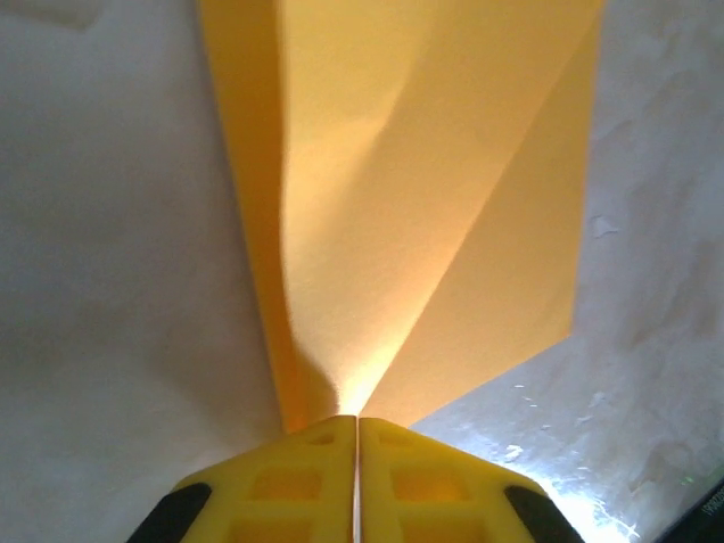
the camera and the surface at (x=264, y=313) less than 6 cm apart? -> No.
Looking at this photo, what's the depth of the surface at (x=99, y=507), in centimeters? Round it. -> 8 cm.
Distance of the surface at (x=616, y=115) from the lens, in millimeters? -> 125 mm.
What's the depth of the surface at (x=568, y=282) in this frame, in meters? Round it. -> 0.14 m.
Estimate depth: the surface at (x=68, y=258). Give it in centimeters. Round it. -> 6 cm.
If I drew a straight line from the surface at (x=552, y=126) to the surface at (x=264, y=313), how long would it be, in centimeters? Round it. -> 8 cm.
